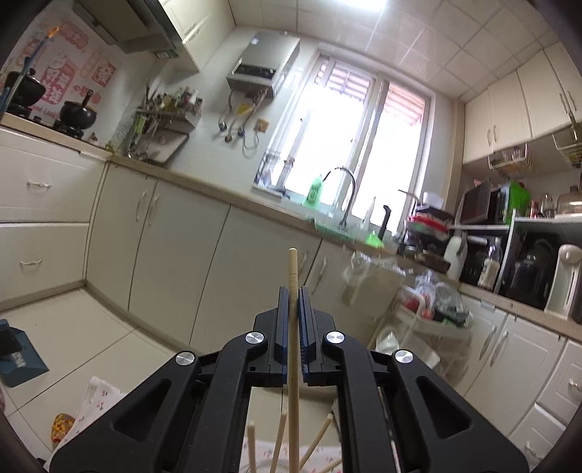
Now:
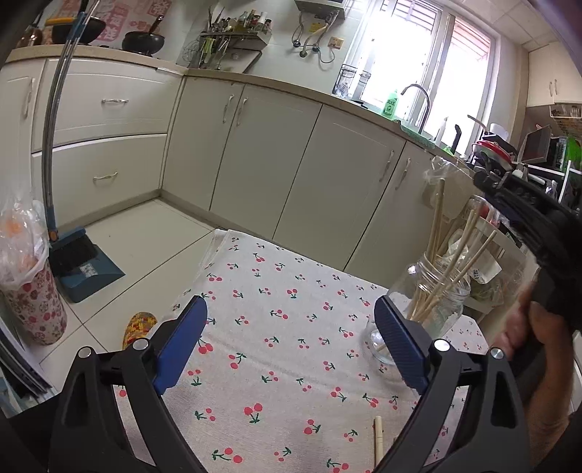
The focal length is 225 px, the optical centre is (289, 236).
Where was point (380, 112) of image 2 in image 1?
[303, 200]
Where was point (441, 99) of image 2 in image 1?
[371, 174]
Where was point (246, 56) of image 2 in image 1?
[173, 140]
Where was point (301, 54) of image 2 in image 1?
[226, 139]
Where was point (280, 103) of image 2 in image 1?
[189, 204]
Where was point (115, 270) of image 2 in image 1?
[40, 364]
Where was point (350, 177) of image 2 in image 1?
[260, 284]
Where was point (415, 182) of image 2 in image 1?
[334, 283]
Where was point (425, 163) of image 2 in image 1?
[344, 260]
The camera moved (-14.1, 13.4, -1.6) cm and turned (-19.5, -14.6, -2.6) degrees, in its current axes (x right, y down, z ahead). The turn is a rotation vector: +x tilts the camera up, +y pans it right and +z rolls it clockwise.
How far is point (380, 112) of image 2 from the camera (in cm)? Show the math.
In image 1: (303, 200)
Lens distortion: too large to triangulate
Depth by eye ≈ 123.3 cm
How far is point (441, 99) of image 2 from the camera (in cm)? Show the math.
In image 1: (371, 174)
Lens distortion: too large to triangulate
Depth by eye ≈ 110.1 cm
